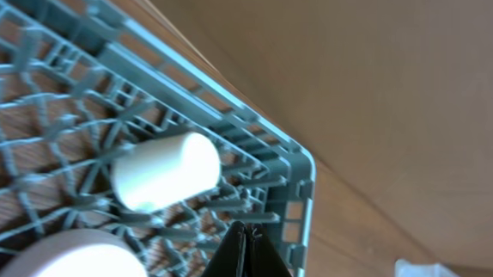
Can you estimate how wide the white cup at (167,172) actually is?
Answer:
around 6.8 cm
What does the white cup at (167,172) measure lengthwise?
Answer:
around 10.9 cm
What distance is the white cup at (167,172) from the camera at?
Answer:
around 26.4 cm
